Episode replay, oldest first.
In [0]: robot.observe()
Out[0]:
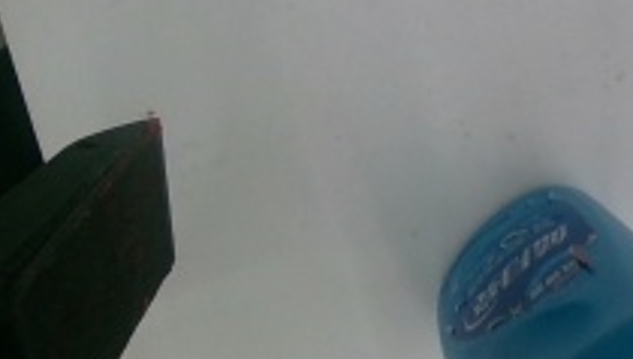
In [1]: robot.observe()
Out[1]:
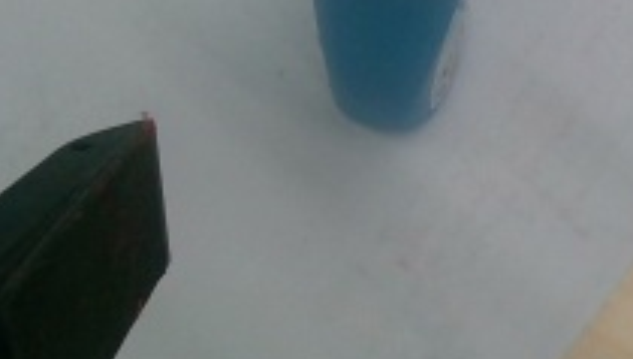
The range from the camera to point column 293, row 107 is 295 mm.
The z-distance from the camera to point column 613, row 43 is 276 mm.
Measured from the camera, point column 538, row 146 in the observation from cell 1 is 277 mm away.
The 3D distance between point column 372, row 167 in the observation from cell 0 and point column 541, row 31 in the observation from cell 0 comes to 110 mm.
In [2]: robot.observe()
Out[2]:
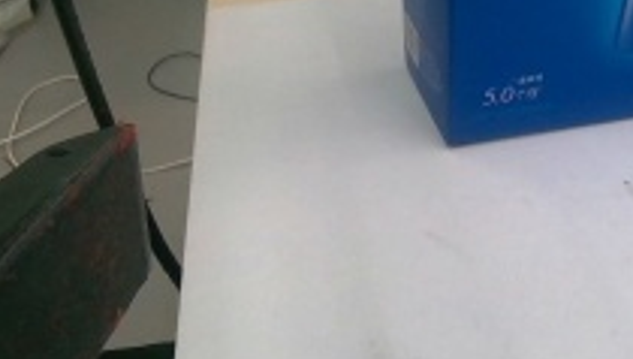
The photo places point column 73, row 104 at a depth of 1828 mm.
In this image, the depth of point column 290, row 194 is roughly 330 mm.
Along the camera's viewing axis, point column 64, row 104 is 1837 mm out.
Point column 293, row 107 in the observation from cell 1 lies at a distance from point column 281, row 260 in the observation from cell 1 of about 67 mm.
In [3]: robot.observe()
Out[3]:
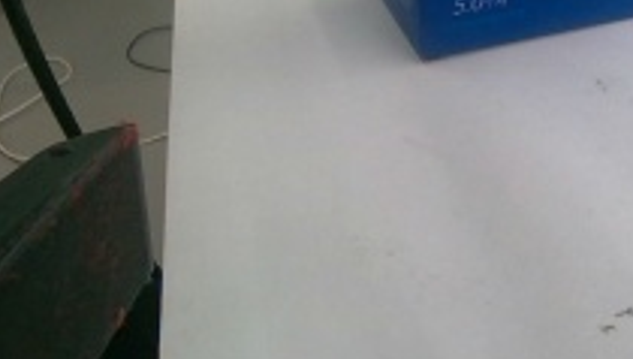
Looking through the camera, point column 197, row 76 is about 363 mm away.
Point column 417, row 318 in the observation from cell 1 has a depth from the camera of 275 mm.
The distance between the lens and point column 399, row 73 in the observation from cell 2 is 408 mm.
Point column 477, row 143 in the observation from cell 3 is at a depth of 286 mm.
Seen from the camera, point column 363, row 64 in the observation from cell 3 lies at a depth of 348 mm.
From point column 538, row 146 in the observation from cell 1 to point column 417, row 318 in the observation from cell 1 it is 89 mm.
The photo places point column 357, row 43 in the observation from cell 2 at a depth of 446 mm.
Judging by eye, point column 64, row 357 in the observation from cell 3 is 74 mm from the camera.
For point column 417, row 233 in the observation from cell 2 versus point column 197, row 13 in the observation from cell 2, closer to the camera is point column 417, row 233 in the observation from cell 2.
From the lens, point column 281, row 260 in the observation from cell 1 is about 287 mm away.
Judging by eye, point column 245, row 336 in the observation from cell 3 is 234 mm from the camera.
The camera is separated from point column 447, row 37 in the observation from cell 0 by 320 mm.
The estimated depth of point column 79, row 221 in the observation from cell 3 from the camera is 76 mm.
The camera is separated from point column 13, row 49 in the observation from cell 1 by 322 mm.
